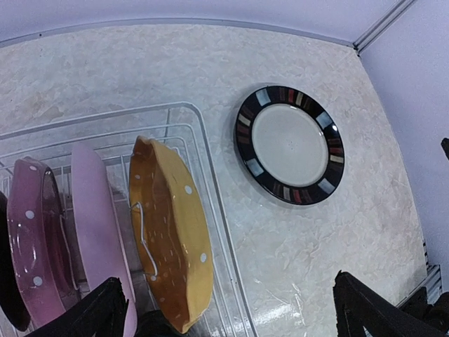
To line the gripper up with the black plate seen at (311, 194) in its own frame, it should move 142 millimetres right and 124 millimetres down.
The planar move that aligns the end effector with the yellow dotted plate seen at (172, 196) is 36 millimetres left and 1 millimetre up.
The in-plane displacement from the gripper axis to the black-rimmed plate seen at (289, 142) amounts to 114 millimetres right and 58 millimetres down.
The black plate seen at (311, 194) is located 330 millimetres from the end effector's fingertips.
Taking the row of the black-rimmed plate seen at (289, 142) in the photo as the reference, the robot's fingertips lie below it.
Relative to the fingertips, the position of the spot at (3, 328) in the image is lower.
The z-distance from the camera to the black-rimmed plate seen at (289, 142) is 427 millimetres.
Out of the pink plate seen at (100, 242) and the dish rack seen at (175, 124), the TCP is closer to the pink plate.
